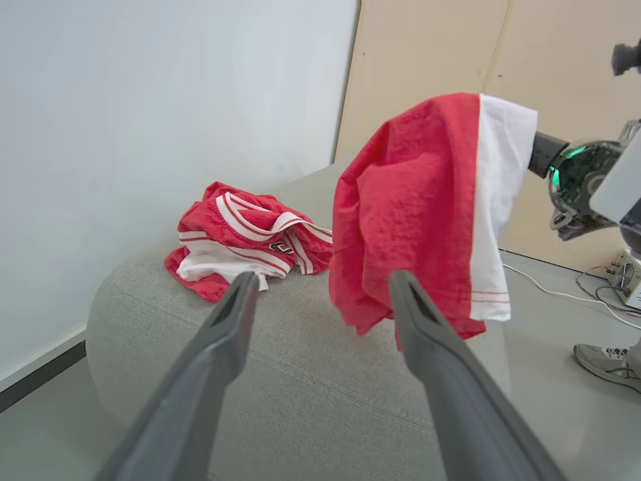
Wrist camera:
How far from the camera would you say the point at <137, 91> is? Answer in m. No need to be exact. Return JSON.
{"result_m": 0.62}
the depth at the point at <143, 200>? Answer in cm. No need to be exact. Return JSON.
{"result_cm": 71}
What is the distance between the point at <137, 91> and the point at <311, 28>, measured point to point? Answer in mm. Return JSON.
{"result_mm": 764}
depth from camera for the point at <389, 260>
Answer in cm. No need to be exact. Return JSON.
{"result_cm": 21}
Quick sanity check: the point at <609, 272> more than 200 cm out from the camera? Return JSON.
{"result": false}
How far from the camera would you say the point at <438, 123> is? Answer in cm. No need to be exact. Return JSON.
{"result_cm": 22}
